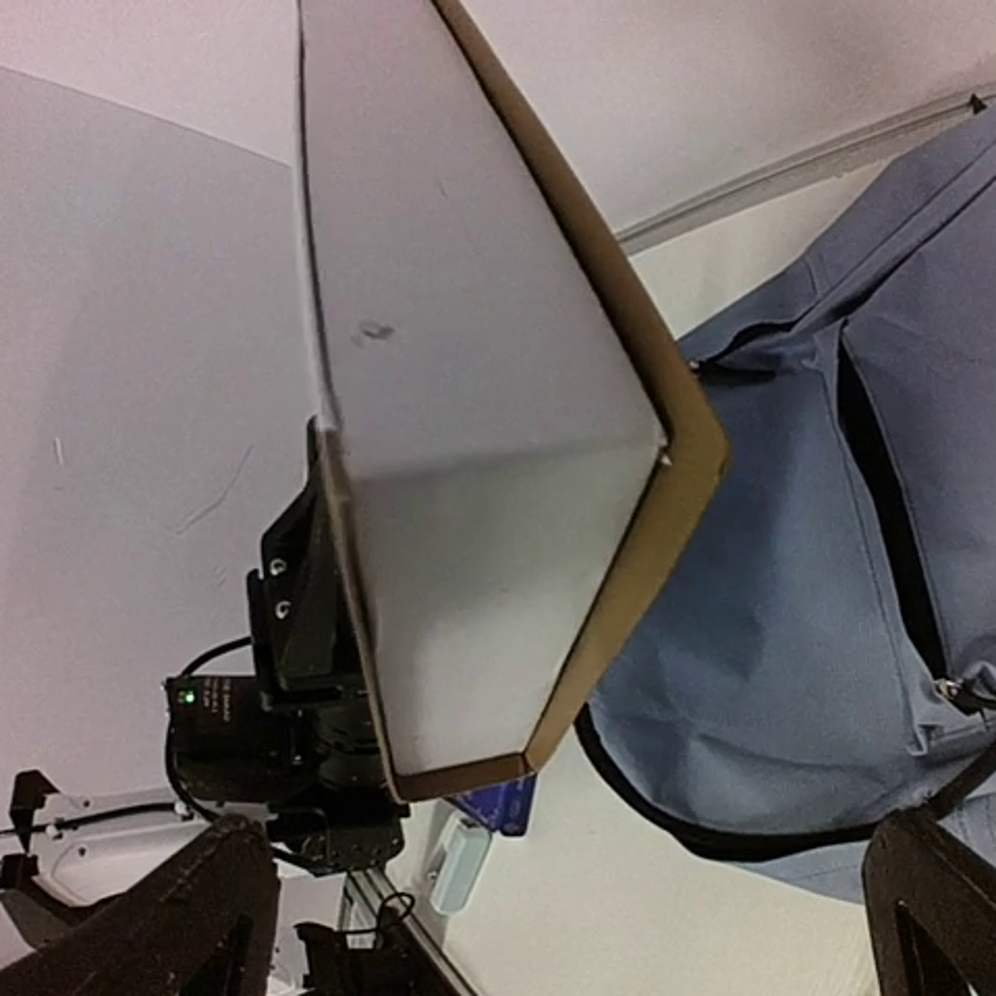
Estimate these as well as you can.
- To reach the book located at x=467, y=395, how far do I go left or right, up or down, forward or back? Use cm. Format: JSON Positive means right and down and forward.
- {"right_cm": -1.5, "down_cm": -6.1, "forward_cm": 2.1}
